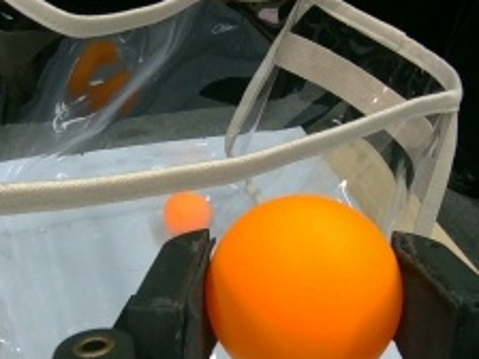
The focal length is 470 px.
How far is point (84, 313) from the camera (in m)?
0.337
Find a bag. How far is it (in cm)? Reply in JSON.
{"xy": [244, 60], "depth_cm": 33.5}
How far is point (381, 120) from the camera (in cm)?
19.8
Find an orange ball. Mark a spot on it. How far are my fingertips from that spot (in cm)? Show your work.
Where the fingertips would meet: at (298, 276), depth ≈ 11.2 cm
Orange ball: at (189, 210), depth ≈ 37.9 cm
Forward = object depth − fingertip depth = 37.9 − 11.2 = 26.7 cm
Right of the fingertips ≈ -6.8 cm
Down from the fingertips ≈ -3.4 cm
Total distance = √(forward² + right² + down²) = √(26.7² + (-6.8)² + (-3.4)²) = 27.8 cm
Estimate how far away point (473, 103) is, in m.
1.389
